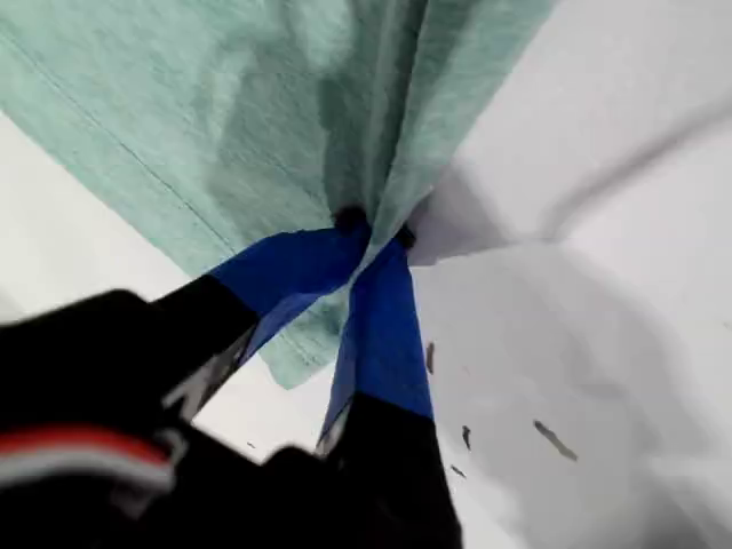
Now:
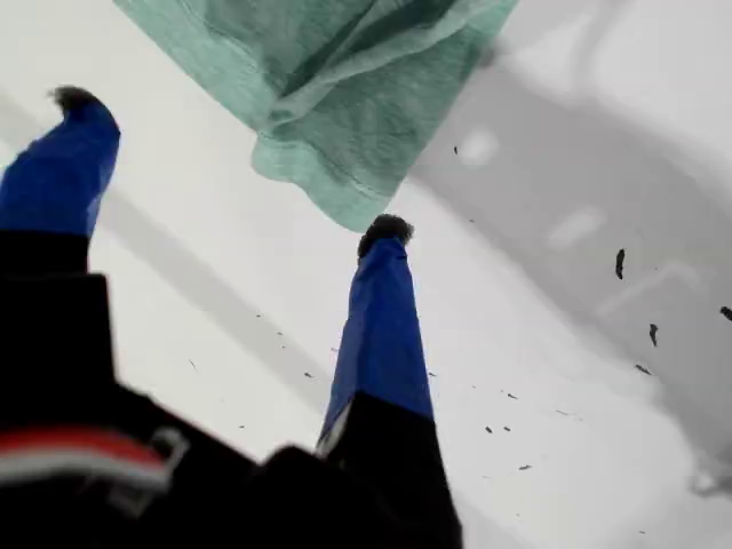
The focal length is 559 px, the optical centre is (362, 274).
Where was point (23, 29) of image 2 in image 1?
out of view
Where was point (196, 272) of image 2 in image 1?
out of view
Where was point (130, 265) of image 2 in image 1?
out of view
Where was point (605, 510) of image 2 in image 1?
out of view
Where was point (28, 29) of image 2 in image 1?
out of view
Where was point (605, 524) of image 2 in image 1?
out of view
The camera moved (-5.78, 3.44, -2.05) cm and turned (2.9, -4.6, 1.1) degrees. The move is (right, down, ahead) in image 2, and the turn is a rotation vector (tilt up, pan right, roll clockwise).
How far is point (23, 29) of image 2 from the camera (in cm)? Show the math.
Same point in image 1: out of view, so can't triangulate
Depth by eye ≈ 19.9 cm
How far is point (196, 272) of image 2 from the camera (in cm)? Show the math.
Same point in image 1: out of view, so can't triangulate
Depth by eye ≈ 23.9 cm
